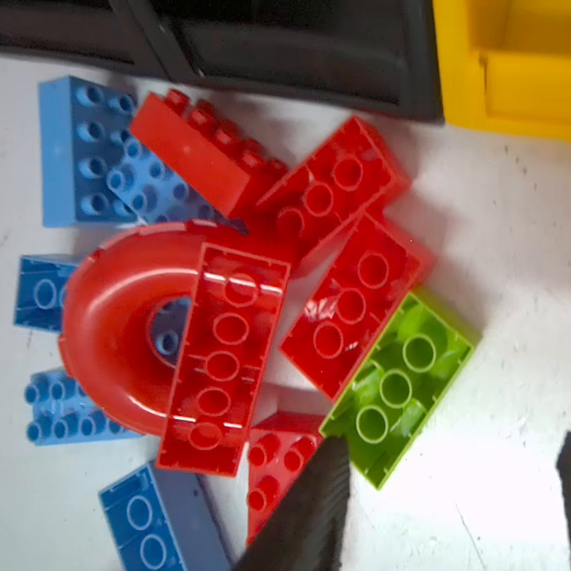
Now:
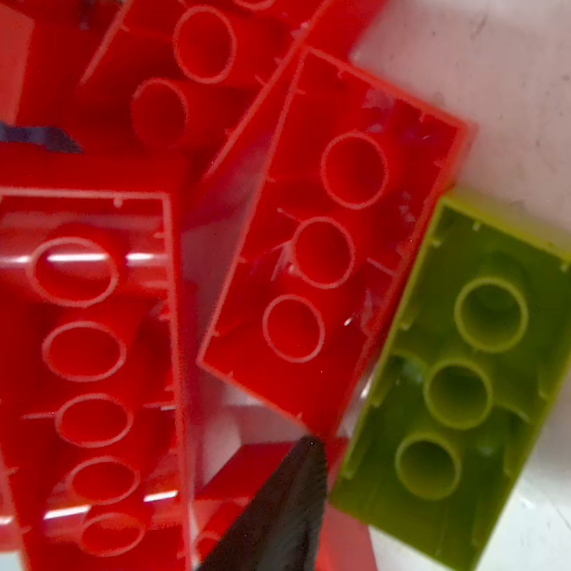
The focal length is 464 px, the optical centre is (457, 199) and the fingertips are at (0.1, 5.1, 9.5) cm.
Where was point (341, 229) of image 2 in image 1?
[361, 296]
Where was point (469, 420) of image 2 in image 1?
[397, 404]
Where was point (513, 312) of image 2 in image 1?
[429, 354]
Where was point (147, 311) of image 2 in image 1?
[260, 316]
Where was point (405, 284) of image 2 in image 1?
[383, 329]
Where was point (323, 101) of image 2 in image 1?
[365, 236]
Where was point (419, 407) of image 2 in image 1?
[375, 392]
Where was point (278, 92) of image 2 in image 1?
[347, 228]
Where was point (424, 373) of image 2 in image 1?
[381, 375]
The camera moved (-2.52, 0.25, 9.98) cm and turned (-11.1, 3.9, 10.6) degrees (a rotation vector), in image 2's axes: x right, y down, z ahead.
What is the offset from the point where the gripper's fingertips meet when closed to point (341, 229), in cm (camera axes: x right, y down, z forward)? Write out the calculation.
In image 1: (361, 296)
Lens distortion: small
Without the rotation = (361, 296) rotated by (11.1, -3.9, -10.6) degrees = (342, 225)
Shift in y = 225 - 229 = -4 px, too small to triangulate
Estimated depth: about 8.9 cm
Right of the camera = (x - centre x) * depth / focal length = (341 - 457) * 8.9 / 464 = -2.2 cm
Down from the camera = (y - centre y) * depth / focal length = (229 - 199) * 8.9 / 464 = 0.6 cm
Offset = (right, down, depth) - fingertips = (-2.2, 0.6, 8.9) - (0.1, 5.1, 9.5) = (-2.3, -4.5, -0.6) cm
Would the fingertips close on that exact spot? no
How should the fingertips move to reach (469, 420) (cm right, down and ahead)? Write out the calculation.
In image 1: (397, 404)
Lens distortion: small, but non-square pixels can throw off triangulation
Estimated depth: about 9.1 cm
Right of the camera: about 0.2 cm
Down from the camera: about 4.0 cm
Offset = (right, down, depth) - fingertips = (0.2, 4.0, 9.1) - (0.1, 5.1, 9.5) = (0.1, -1.1, -0.4) cm
Would the fingertips close on that exact spot? maybe
